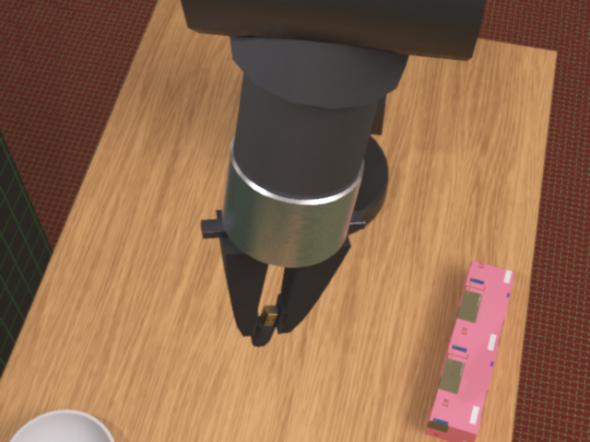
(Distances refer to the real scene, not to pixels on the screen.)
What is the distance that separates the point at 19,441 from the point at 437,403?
0.388 m

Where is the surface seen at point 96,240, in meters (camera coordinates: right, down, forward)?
(-0.214, 0.021, 1.048)

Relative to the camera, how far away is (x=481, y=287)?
0.972m

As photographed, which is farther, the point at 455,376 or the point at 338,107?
the point at 455,376

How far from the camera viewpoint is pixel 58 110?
2317 millimetres

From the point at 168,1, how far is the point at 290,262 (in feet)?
2.606

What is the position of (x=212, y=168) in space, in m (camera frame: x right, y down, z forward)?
(-0.093, -0.059, 1.097)

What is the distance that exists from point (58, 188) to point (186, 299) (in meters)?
1.272

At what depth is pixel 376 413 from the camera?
3.098ft

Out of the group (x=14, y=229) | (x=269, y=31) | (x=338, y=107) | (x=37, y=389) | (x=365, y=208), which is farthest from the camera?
(x=14, y=229)

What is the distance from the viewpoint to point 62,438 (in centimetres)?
92.1

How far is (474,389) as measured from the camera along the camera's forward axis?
36.03 inches

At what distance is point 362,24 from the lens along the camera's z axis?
1.267 ft

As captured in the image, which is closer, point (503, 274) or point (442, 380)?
point (442, 380)

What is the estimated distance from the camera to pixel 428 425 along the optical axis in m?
0.912

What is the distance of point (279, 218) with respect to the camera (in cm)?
49.3

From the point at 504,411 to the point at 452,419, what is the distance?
0.243ft
